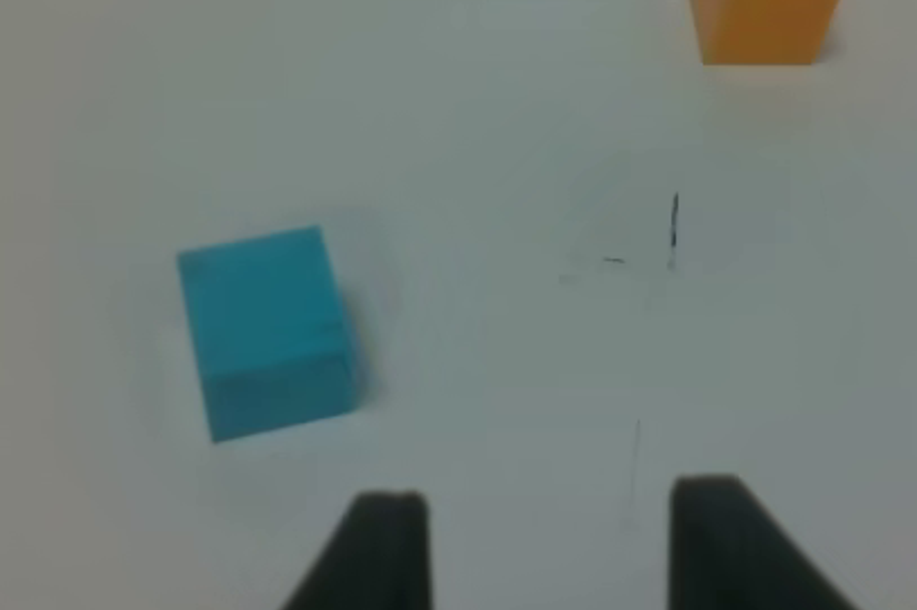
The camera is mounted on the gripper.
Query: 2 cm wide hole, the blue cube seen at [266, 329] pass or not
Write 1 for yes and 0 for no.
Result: 0
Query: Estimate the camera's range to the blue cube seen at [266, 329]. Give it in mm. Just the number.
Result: 360
